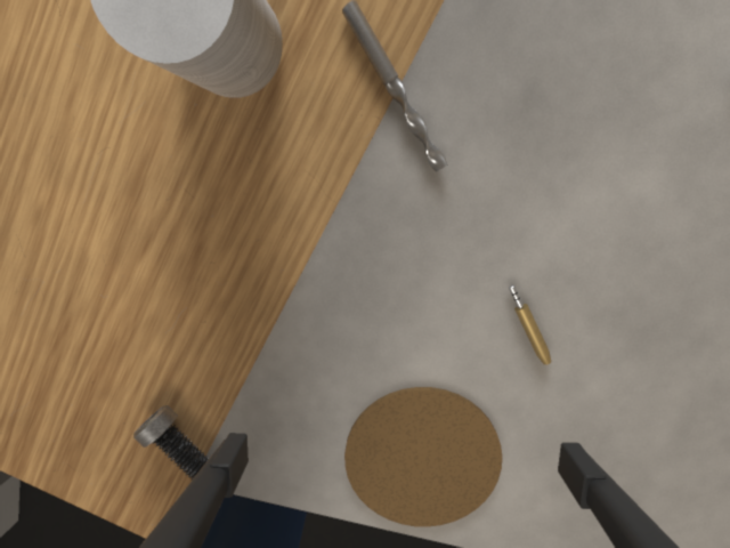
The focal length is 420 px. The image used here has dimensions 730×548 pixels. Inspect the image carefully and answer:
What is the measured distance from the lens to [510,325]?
0.25 m

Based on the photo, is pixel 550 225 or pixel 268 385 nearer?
pixel 550 225

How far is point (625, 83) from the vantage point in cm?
21.4

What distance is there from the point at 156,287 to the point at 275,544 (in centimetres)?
25.9

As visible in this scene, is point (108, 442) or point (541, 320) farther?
point (108, 442)

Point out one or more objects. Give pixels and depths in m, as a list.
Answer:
- coaster (423, 457): 0.265 m
- cylinder (200, 39): 0.151 m
- bolt (171, 441): 0.255 m
- plug (530, 328): 0.238 m

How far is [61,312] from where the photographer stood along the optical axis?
25.6 cm

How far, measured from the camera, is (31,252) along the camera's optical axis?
24.8cm

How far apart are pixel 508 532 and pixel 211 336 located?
0.23 metres

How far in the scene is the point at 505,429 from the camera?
262mm

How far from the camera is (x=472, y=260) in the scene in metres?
0.24

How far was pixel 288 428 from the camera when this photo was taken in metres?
0.27

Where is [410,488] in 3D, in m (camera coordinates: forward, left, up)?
(0.271, -0.029, -0.138)

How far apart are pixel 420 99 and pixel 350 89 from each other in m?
0.04

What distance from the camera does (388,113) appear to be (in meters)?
0.22

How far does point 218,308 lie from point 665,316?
0.858 ft

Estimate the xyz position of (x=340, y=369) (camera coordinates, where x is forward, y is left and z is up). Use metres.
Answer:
(0.258, 0.015, -0.059)
